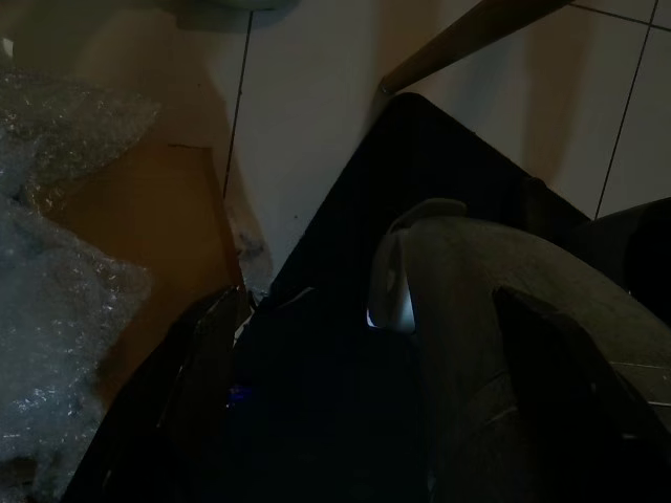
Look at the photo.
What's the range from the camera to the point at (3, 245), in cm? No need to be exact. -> about 21 cm
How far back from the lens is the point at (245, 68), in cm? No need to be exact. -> about 52 cm
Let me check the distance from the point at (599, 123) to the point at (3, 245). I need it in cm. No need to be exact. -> about 71 cm
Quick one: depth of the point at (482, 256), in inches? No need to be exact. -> about 7 in
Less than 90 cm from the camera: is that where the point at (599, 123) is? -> yes
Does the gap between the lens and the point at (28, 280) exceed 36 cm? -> no
